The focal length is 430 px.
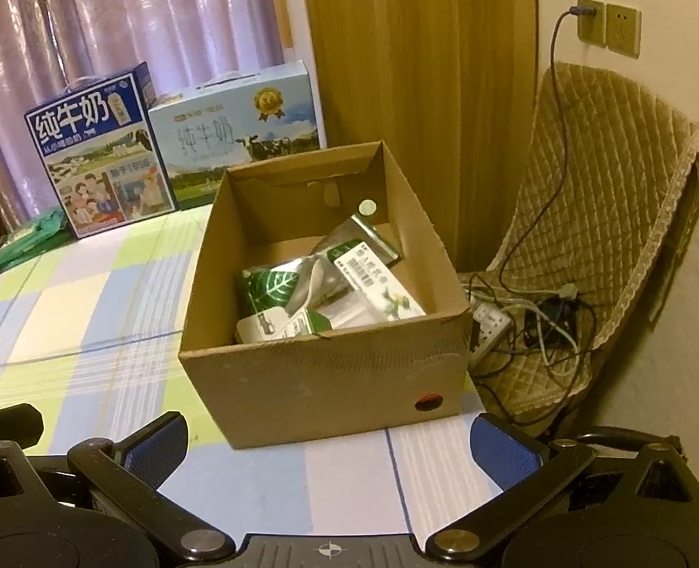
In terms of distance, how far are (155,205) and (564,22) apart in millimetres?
884

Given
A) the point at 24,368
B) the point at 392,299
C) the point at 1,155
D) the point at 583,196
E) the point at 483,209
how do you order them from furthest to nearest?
the point at 1,155
the point at 483,209
the point at 583,196
the point at 24,368
the point at 392,299

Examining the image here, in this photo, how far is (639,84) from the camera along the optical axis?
1.753ft

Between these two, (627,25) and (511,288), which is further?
(511,288)

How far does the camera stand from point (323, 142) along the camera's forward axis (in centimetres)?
78.8

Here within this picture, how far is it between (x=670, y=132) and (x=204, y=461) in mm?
726

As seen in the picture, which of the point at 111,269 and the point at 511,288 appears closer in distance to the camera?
the point at 111,269

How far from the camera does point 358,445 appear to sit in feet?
1.174

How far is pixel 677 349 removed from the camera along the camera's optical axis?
23.97 inches

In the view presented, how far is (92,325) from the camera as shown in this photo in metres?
0.527

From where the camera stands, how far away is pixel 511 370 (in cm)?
81.7

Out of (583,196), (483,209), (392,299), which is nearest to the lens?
(392,299)

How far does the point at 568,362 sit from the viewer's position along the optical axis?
75.4cm

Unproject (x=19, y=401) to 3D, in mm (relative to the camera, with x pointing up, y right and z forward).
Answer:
(-146, -426, 426)

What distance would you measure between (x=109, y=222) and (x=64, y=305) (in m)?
0.211

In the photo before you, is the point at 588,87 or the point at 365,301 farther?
the point at 588,87

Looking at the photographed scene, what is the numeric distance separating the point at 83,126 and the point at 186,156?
0.640ft

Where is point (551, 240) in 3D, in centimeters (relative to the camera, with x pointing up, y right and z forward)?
(9.6, 42.3, 83.9)

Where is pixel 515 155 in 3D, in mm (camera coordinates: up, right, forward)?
(316, 406, 975)

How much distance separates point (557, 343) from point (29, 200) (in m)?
1.953

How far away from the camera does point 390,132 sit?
0.876m

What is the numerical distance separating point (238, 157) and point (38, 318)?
0.427 metres

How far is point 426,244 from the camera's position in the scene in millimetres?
404
